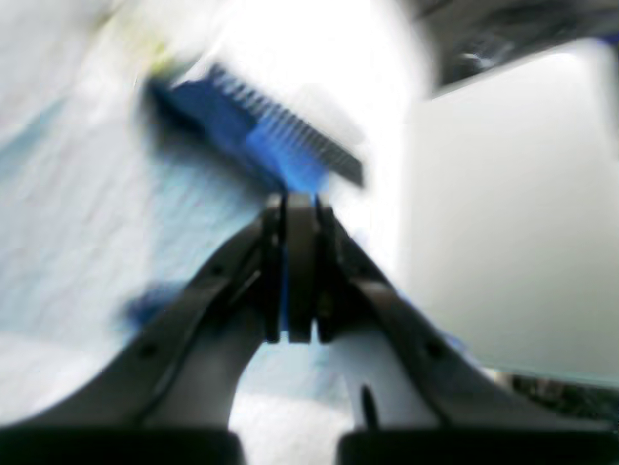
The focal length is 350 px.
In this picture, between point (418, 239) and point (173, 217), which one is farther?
point (418, 239)

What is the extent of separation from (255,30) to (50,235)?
0.39 meters

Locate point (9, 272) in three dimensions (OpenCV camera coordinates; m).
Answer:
(-0.242, 0.033, 0.269)

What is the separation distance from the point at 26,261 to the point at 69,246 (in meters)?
0.03

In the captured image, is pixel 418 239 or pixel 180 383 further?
pixel 418 239

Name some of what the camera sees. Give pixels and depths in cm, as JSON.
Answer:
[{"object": "pale grey panel", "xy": [520, 227], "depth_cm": 65.0}]

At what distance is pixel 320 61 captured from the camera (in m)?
0.61

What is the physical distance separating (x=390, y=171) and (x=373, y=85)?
18.3cm

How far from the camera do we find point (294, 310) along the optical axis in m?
0.10

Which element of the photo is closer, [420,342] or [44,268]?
[420,342]

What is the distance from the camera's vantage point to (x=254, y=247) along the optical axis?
0.10m

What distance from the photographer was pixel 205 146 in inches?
16.50

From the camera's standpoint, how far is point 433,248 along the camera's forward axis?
731mm

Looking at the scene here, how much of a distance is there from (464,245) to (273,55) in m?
0.49

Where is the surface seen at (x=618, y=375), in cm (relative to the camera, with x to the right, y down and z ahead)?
(44.0, 20.4, 51.2)

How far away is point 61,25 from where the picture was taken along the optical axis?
315 millimetres

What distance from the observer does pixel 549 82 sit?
0.70 meters

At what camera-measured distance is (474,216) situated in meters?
0.70
